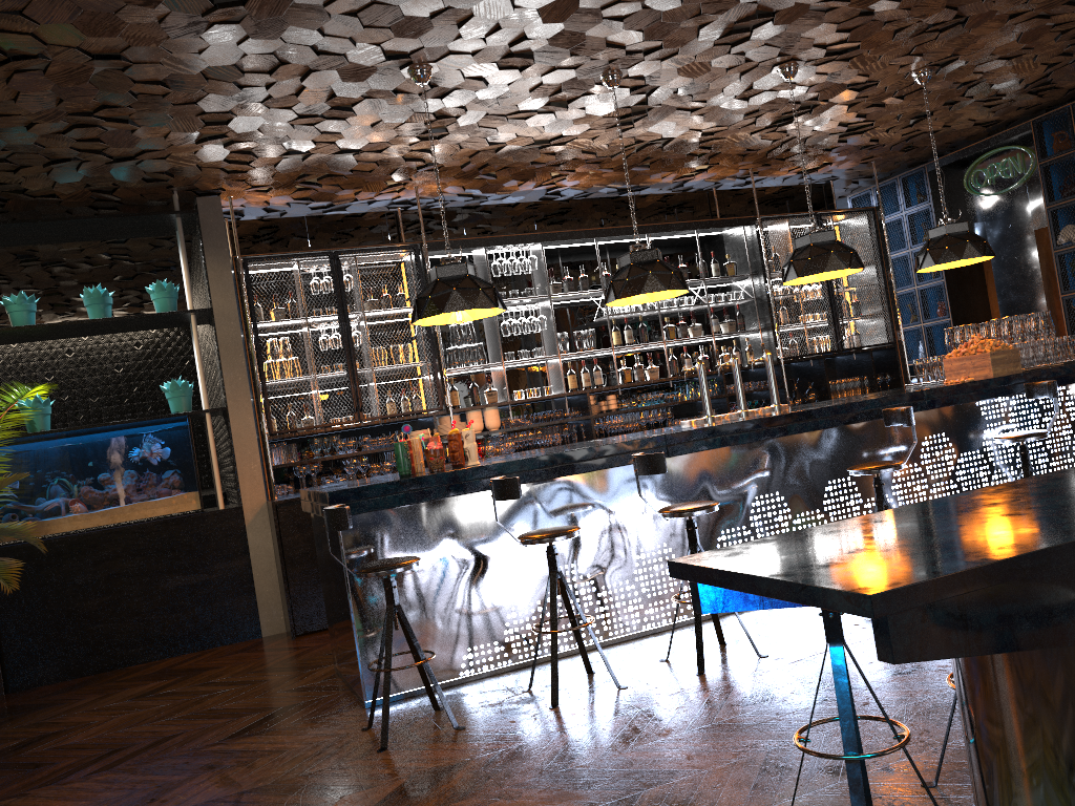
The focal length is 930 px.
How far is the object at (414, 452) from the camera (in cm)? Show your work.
Opposite edges: (409, 425), (413, 475)
Real span ≈ 30.0 cm
Apparent span = √((413 − 409)² + (475 − 425)²) = 50 px
Distance from the camera = focal length × real span ÷ apparent span = 930 × 30.0 ÷ 50 = 558.0 cm
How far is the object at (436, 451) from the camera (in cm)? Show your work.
Opposite edges: (434, 429), (438, 471)
Real span ≈ 25.5 cm
Apparent span = √((438 − 434)² + (471 − 429)²) = 42 px
Distance from the camera = focal length × real span ÷ apparent span = 930 × 25.5 ÷ 42 = 564.6 cm
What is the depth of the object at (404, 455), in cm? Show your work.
Opposite edges: (401, 433), (404, 477)
Real span ≈ 25.3 cm
Apparent span = √((404 − 401)² + (477 − 433)²) = 44 px
Distance from the camera = focal length × real span ÷ apparent span = 930 × 25.3 ÷ 44 = 534.8 cm
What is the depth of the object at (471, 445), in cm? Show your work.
Opposite edges: (470, 420), (477, 465)
Real span ≈ 26.8 cm
Apparent span = √((477 − 470)² + (465 − 420)²) = 46 px
Distance from the camera = focal length × real span ÷ apparent span = 930 × 26.8 ÷ 46 = 541.8 cm
